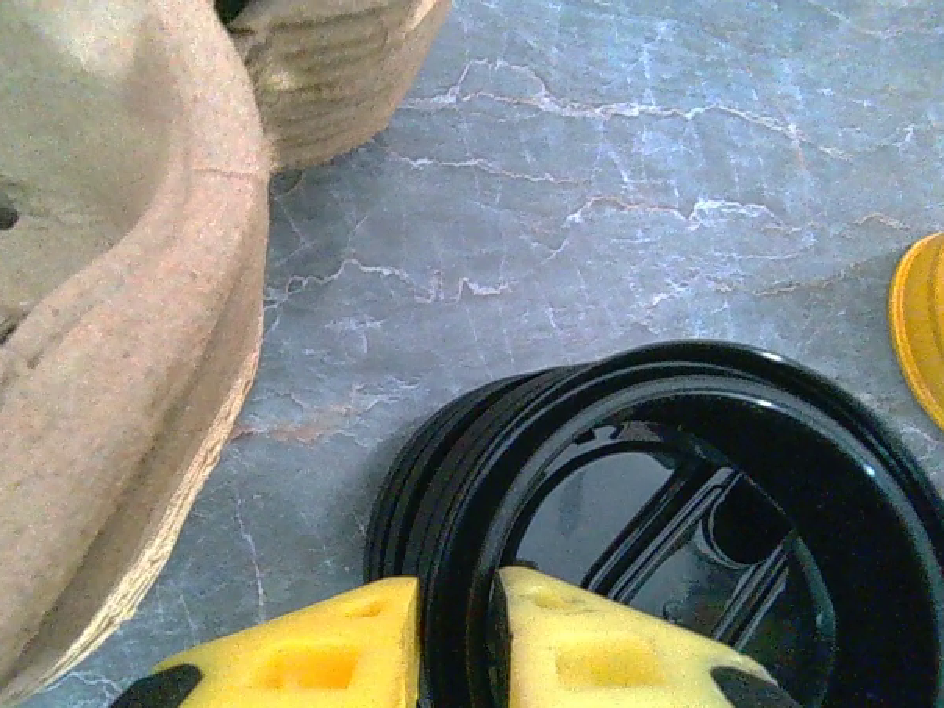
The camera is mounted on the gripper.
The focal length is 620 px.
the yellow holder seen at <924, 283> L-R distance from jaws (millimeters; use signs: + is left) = -174
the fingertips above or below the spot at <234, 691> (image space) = above
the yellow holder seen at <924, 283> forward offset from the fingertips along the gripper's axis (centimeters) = 15.3
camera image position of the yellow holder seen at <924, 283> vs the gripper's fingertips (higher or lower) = higher
